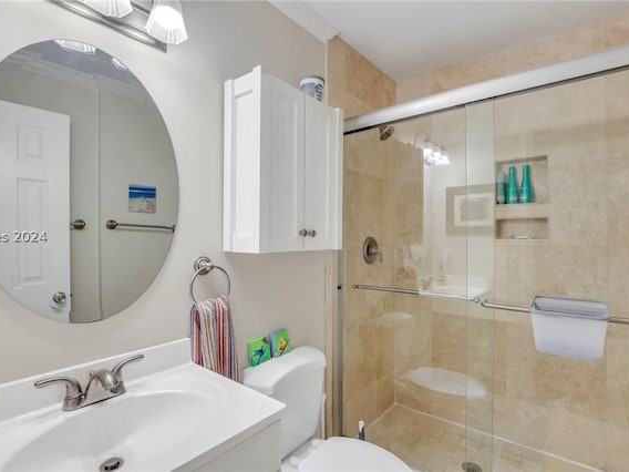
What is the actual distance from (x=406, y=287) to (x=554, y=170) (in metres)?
1.02

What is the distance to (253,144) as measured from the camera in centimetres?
123

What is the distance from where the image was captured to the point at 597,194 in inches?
69.0

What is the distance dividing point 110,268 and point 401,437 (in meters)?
1.87

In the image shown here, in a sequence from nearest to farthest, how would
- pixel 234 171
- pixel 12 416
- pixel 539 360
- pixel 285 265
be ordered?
pixel 12 416
pixel 234 171
pixel 285 265
pixel 539 360

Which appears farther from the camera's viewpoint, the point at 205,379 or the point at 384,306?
the point at 384,306

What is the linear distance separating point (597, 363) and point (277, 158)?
1.91 meters

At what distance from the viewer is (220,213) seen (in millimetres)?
1332

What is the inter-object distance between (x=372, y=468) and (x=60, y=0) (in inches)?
69.4

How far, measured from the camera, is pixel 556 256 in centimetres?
188

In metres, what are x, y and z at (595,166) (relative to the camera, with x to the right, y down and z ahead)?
(1.41, -0.35, 1.77)

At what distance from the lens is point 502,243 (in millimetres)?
2046

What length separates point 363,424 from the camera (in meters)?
1.91

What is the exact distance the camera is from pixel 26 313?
2.85ft

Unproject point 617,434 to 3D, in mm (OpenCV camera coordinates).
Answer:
(1513, 995, 1767)

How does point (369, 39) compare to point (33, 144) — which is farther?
point (369, 39)

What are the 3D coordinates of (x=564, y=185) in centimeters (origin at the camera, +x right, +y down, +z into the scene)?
(132, -27, 187)

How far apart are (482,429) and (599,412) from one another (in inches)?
25.0

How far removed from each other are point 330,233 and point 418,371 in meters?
1.19

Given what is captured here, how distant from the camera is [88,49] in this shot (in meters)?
0.98

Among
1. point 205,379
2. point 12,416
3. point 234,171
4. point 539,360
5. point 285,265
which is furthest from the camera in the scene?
point 539,360

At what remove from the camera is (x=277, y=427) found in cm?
92

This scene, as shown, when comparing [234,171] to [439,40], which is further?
[439,40]
